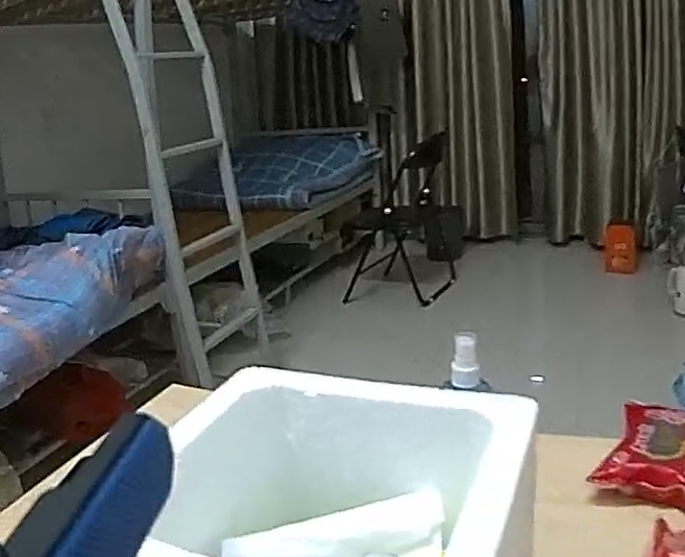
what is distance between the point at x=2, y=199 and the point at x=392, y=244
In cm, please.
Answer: 215.0 cm
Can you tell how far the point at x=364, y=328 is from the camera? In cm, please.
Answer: 270.9 cm
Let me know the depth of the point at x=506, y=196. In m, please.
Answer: 3.642 m
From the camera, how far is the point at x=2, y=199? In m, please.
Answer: 2.408 m
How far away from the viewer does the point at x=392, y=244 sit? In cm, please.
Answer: 368.1 cm
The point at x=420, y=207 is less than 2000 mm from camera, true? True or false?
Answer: false
